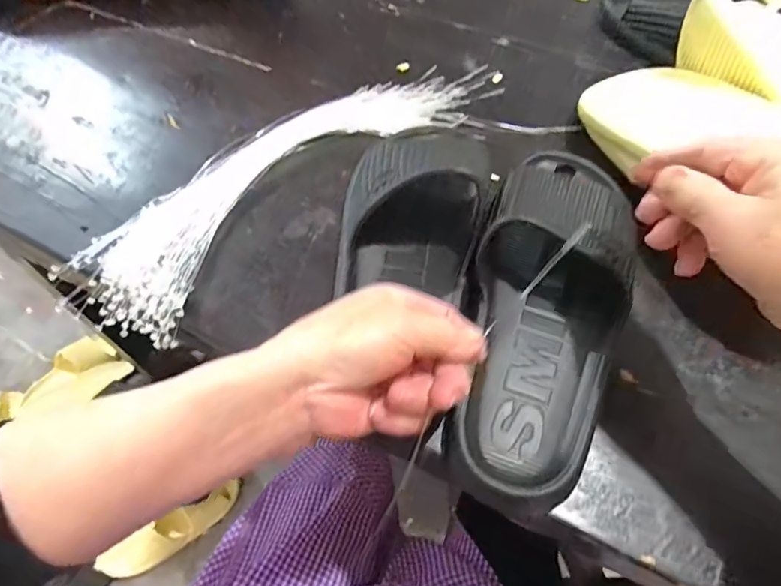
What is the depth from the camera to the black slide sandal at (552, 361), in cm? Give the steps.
Opposite edges: (584, 175), (487, 505)
True span across the view ≈ 22.5 cm
Span in pixels = sqrt((584 - 487)^2 + (505 - 175)^2) = 344 px
Focal length ≈ 500 px
Depth = focal length * true span / span in pixels = 500 * 22.5 / 344 = 32.7 cm
